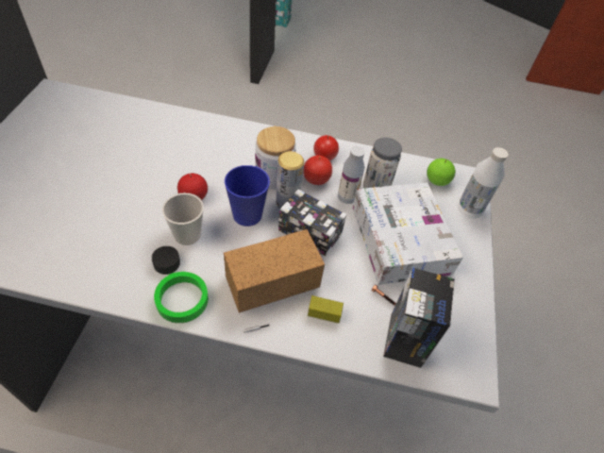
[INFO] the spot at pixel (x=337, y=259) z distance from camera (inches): 38.7
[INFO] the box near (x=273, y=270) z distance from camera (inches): 33.7
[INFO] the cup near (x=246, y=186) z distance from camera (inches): 40.0
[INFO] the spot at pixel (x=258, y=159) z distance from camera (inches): 40.8
